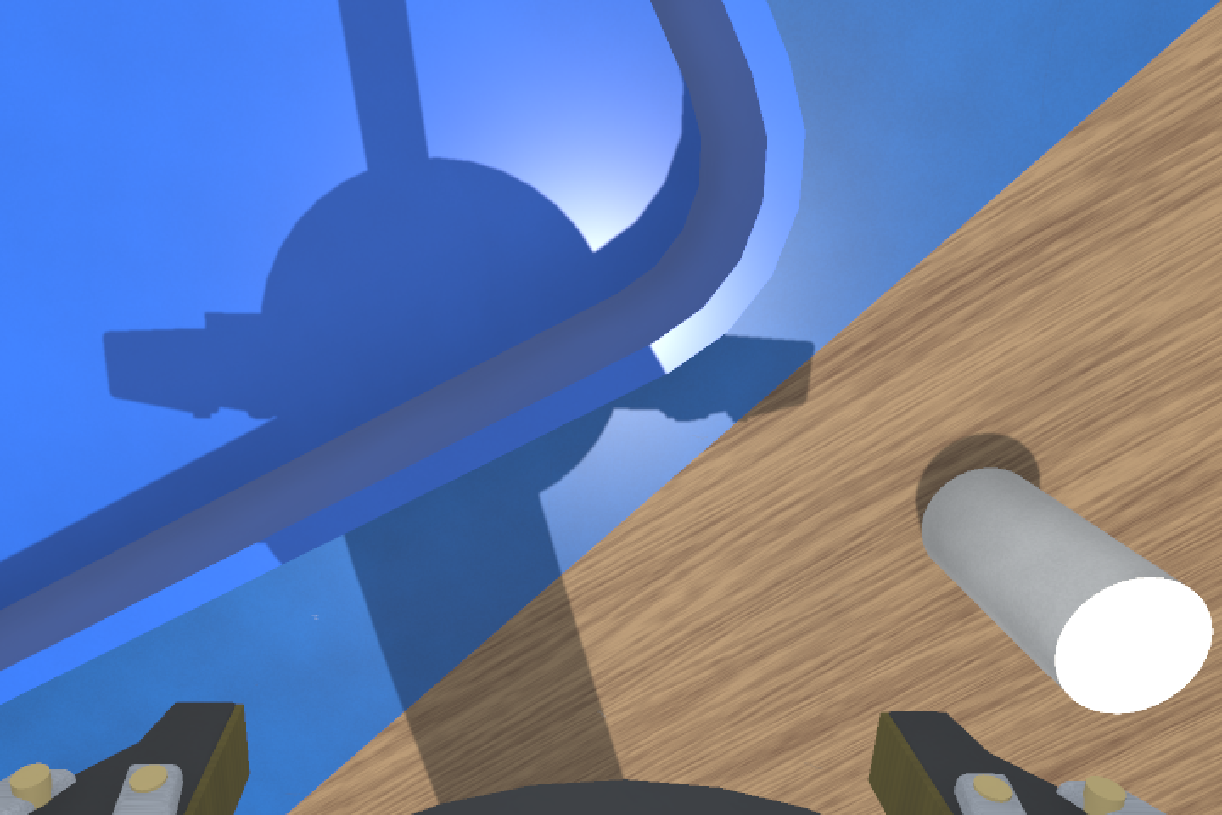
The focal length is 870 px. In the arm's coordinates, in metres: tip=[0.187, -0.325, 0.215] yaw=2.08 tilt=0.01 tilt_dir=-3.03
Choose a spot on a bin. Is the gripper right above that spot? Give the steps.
Bin: pixel (223, 296)
Going straight down, the gripper lands at: (536, 460)
Offset right in the image ~ -0.085 m
Offset up in the image ~ 0.046 m
Image right, in the arm's axes = (cos(yaw), sin(yaw)) = (cos(2.08), sin(2.08)) = (-0.487, 0.873)
Image up, in the arm's axes = (-sin(yaw), cos(yaw)) = (-0.873, -0.487)
Move = offset right * image right + offset up * image up = -0.085 * (-0.487, 0.873) + 0.046 * (-0.873, -0.487) = (0.001, -0.097) m
Goal = tip + move = (0.187, -0.325) + (0.001, -0.097) = (0.188, -0.422) m
Length of the move = sqrt(0.001**2 + (-0.097)**2) = 0.097 m
Lined up (within 0.02 m)? 0.097 >= 0.02, so no
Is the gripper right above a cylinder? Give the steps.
Cylinder: pixel (1068, 591)
Going straight down, the gripper lands at: (536, 460)
Offset right in the image ~ 0.119 m
Offset up in the image ~ -0.006 m
Image right, in the arm's axes = (cos(yaw), sin(yaw)) = (cos(2.08), sin(2.08)) = (-0.487, 0.873)
Image up, in the arm's axes = (-sin(yaw), cos(yaw)) = (-0.873, -0.487)
Move = offset right * image right + offset up * image up = 0.119 * (-0.487, 0.873) + (-0.006) * (-0.873, -0.487) = (-0.053, 0.107) m
Goal = tip + move = (0.187, -0.325) + (-0.053, 0.107) = (0.134, -0.218) m
Length of the move = sqrt((-0.053)**2 + 0.107**2) = 0.119 m
Lined up (within 0.02 m)? 0.119 >= 0.02, so no
